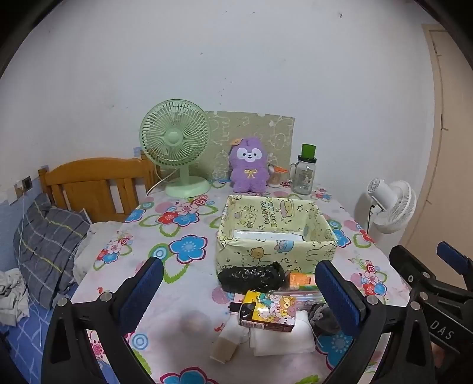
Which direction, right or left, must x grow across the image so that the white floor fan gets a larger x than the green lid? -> right
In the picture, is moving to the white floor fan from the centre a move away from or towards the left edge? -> away from
